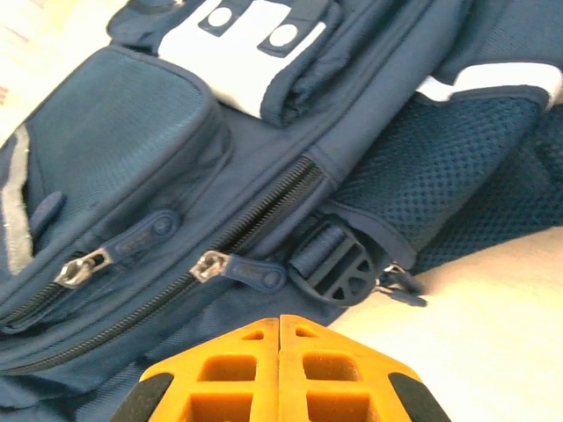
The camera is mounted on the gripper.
viewer distance to the black buckle @ (334, 259): 14.4 centimetres.
distance camera to pixel (52, 263): 13.0 centimetres.
pixel (359, 137) z distance from camera: 14.7 centimetres.
depth separation pixel (142, 168) to pixel (544, 344): 2.9 centimetres.
pixel (342, 111) distance to camera: 14.9 centimetres.
pixel (146, 186) depth from viewpoint: 13.4 centimetres.
lens-to-pixel (68, 300) distance: 13.7 centimetres.
